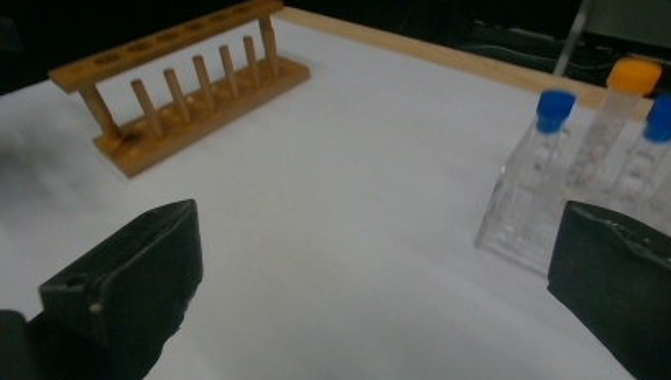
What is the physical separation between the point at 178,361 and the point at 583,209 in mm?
218

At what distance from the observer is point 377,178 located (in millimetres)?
314

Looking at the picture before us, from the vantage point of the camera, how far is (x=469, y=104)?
392mm

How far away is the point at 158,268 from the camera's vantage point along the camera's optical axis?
68mm

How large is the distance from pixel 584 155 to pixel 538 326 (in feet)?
0.36

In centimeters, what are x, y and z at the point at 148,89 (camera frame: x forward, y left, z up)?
(45.2, 23.6, 12.7)

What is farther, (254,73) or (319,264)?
(254,73)

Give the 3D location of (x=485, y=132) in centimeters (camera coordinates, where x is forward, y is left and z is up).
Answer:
(35.4, -15.0, 5.7)

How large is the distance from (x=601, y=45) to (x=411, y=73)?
6.184 feet

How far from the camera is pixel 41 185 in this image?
328 mm

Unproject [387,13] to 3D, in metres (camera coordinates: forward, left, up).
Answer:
(1.541, -0.224, 0.760)

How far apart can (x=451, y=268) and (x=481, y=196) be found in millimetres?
79

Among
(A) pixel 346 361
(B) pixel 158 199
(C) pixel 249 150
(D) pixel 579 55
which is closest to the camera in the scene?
(A) pixel 346 361

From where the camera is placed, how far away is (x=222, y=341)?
0.22 meters

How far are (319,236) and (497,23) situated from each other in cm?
221.8

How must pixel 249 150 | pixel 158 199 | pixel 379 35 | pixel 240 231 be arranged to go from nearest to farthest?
1. pixel 240 231
2. pixel 158 199
3. pixel 249 150
4. pixel 379 35

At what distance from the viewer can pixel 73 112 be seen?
41.9 cm

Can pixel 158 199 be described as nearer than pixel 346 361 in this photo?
No

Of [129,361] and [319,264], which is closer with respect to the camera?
[129,361]

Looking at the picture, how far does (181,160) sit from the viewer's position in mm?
345

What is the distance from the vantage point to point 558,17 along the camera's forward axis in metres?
1.84

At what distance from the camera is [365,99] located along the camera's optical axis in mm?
408

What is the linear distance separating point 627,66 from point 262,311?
0.834 feet
